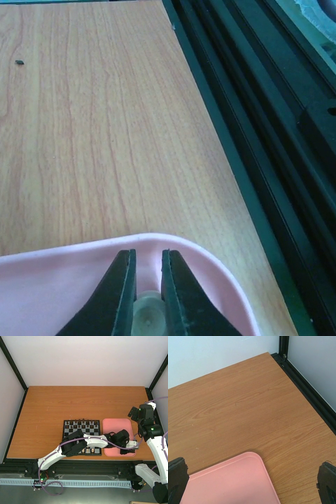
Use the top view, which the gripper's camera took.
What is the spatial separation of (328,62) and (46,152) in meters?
0.196

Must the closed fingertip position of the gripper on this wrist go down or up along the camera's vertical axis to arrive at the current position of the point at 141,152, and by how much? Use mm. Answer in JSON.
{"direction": "up", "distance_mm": 43}

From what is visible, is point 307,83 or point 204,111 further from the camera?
point 307,83

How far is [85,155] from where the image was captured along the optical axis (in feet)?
0.446

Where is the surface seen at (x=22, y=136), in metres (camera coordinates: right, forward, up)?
(-0.076, 0.137, 0.016)

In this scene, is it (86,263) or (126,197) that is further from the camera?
(126,197)

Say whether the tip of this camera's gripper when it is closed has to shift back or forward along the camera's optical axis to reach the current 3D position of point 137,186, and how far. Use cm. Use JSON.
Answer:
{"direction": "forward", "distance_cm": 3.6}

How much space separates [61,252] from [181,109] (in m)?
0.103

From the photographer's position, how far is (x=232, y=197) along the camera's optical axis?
133mm

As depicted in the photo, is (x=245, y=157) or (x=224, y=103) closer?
(x=245, y=157)

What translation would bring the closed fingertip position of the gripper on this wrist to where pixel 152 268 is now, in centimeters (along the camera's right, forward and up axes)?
(0.0, 1.4, -0.5)

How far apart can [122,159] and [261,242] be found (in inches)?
3.12

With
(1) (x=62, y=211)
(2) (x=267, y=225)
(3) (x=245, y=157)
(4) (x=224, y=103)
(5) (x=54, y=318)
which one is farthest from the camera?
(4) (x=224, y=103)

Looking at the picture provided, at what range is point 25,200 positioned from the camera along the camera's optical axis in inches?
4.70

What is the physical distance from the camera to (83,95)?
158 millimetres

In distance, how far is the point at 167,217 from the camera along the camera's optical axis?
0.124 m

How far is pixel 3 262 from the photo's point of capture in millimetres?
92

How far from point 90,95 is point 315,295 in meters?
0.154

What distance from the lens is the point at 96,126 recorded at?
147 millimetres

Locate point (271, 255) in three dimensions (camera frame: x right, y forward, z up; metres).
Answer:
(0.049, 0.134, -0.042)

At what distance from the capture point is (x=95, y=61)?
6.91 inches

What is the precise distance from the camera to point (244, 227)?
126 mm

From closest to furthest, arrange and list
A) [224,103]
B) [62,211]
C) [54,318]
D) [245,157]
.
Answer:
1. [54,318]
2. [62,211]
3. [245,157]
4. [224,103]

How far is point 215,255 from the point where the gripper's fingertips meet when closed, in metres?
0.035

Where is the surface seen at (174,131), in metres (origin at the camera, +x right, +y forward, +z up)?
(0.003, 0.152, 0.020)

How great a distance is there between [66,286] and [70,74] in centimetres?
12.4

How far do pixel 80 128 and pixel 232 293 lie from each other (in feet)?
0.351
